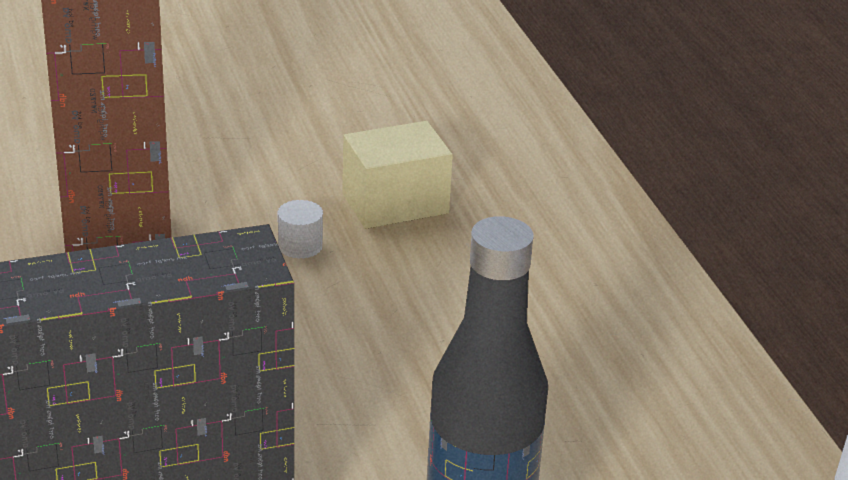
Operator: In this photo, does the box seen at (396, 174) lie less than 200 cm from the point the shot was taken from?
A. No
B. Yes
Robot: B.
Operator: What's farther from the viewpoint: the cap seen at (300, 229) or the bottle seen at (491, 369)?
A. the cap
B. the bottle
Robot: A.
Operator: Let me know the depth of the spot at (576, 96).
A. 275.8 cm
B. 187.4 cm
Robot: A.
